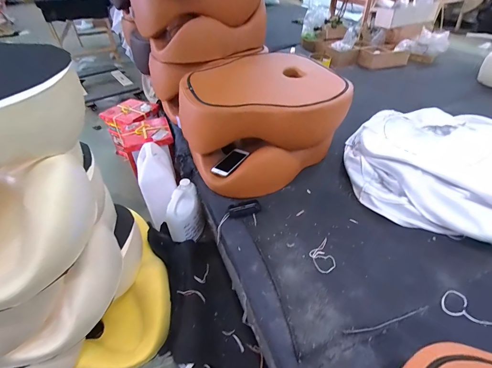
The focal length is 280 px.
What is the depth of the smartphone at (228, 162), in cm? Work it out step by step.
Opposite edges: (216, 174), (244, 150)
Real size across the line of sight ≈ 14.2 cm
Apparent size = sqrt((244 - 216)^2 + (174 - 150)^2) = 37 px
Depth = focal length * real size / apparent size = 280 * 14.2 / 37 = 107.5 cm
